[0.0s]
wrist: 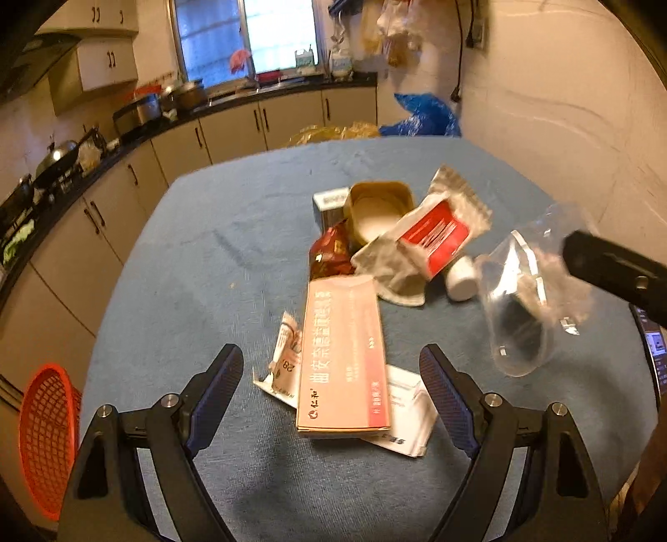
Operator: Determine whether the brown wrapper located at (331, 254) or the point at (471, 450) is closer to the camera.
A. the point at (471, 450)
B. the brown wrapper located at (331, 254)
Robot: A.
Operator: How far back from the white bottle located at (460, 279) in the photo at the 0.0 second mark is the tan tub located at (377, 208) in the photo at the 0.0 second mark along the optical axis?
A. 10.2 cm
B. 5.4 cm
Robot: B.
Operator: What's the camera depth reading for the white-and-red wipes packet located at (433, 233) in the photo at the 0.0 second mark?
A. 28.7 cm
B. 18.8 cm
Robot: B.
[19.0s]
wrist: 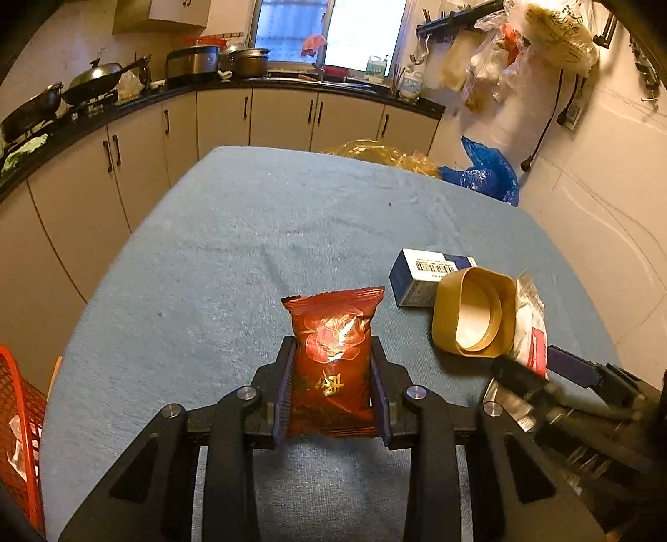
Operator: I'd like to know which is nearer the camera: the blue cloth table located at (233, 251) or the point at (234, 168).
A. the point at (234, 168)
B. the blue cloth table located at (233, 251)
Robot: B.
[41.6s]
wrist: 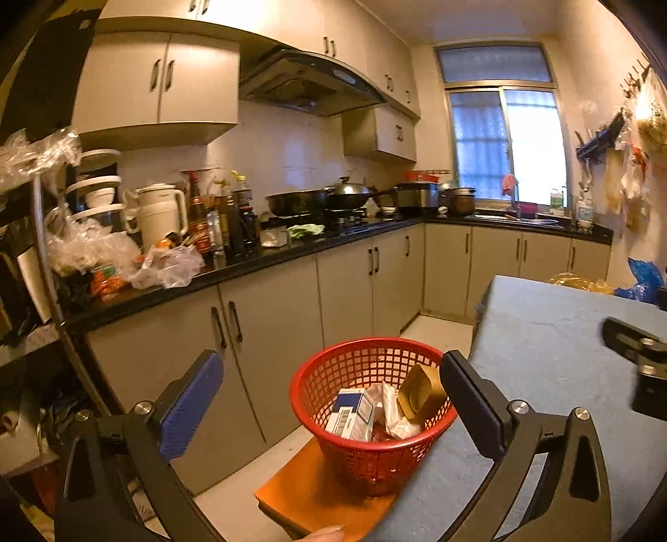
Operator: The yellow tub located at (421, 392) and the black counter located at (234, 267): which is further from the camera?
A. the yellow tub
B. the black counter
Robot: B.
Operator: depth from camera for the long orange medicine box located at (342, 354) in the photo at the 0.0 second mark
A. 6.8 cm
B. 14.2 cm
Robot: B.
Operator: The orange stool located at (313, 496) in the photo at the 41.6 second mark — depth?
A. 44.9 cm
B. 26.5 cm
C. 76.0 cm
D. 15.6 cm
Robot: B.
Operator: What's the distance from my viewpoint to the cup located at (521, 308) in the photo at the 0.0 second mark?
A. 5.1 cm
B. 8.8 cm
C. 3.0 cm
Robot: B.
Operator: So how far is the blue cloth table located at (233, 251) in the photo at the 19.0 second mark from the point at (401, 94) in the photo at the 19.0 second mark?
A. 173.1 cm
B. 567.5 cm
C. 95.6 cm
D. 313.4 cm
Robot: A.
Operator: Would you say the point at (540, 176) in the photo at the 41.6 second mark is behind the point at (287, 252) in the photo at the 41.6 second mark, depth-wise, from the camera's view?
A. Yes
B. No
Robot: A.
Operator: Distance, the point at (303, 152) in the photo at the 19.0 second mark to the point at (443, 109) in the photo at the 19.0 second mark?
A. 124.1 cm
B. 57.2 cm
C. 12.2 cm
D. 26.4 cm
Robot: A.
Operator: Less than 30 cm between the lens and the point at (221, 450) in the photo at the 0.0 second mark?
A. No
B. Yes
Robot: B.
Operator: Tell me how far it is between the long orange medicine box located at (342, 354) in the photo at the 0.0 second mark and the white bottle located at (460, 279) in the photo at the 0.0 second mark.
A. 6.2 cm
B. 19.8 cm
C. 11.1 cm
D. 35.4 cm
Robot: C.
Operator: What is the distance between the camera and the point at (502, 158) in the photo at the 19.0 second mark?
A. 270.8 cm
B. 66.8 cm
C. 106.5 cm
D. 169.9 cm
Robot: B.
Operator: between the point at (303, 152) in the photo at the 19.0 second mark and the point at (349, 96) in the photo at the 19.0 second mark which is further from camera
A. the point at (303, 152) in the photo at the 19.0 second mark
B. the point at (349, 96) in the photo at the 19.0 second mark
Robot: B.
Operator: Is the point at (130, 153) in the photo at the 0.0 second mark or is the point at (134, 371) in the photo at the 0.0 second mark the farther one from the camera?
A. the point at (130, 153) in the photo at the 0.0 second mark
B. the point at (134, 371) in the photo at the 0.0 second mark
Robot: A.
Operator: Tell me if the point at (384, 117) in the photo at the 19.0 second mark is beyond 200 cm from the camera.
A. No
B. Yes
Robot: A.
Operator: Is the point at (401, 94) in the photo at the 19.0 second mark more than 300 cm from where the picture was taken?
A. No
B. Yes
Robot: A.
